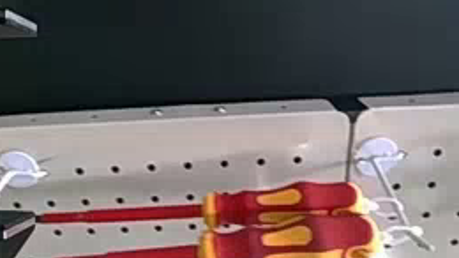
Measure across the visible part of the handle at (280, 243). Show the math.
Real size ~ 9.9 cm
Edge pixels: (200, 245), (380, 242)
Size in pixels = sqrt((380 - 200)**2 + (245 - 242)**2) = 180 px
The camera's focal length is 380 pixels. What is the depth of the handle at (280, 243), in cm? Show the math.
Distance = focal length * real size / size in pixels = 380 * 9.9 / 180 = 20.9 cm
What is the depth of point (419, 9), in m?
0.29
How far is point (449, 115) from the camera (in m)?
0.29
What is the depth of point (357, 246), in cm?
20.6
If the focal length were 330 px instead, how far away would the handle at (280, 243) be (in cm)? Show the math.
Distance = focal length * real size / size in pixels = 330 * 9.9 / 180 = 18.1 cm
